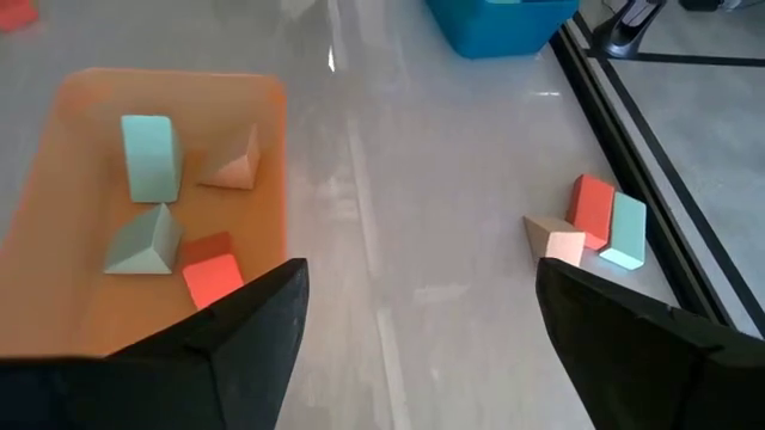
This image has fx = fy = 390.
[request] In the direction the gripper is pointing, how far off is the red block at (591, 204)?
[A] 20.7 cm
[B] 42.5 cm
[reply] [A]
[request] How far is it, along the gripper's heading, from the fingertips to the light-blue block at (623, 252)?
[A] 33.0 cm
[B] 17.7 cm
[reply] [B]
[request] Does the end effector need a leftward or rightward shift to align with the red block at (591, 204)?
[A] left
[B] right
[reply] [B]
